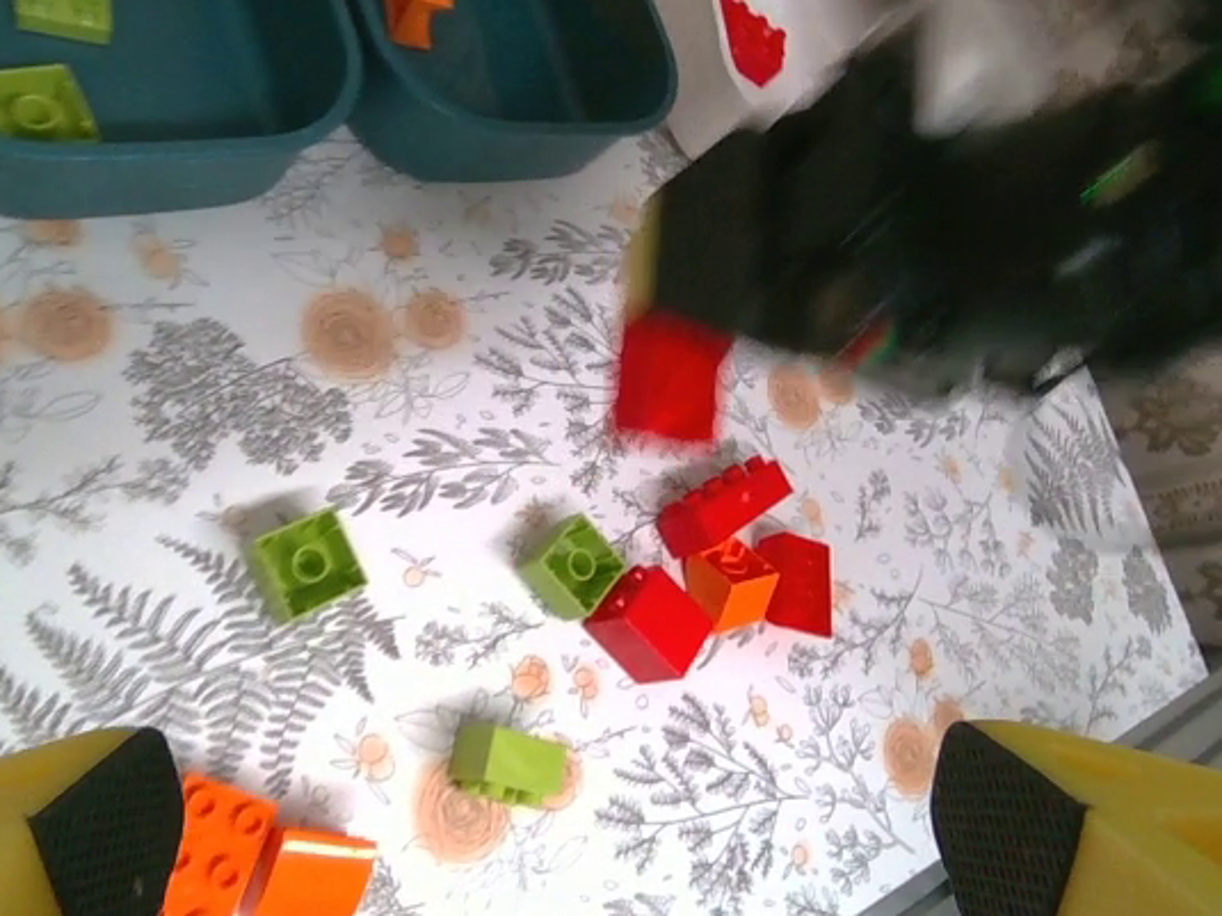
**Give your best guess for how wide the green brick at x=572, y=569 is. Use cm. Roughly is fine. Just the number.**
4

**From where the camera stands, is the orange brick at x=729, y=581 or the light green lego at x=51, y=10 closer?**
light green lego

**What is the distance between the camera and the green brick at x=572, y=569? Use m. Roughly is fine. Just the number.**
0.37

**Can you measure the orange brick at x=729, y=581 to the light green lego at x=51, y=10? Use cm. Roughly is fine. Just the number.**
36

